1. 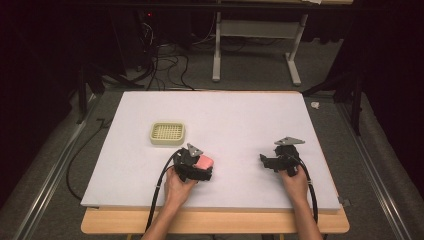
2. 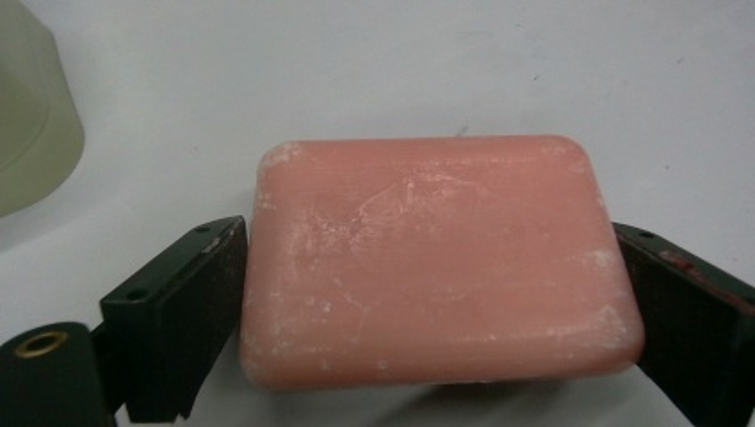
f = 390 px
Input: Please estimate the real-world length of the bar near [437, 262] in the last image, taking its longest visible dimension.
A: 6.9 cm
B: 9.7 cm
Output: A
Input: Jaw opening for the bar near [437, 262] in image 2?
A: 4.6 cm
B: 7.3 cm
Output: A
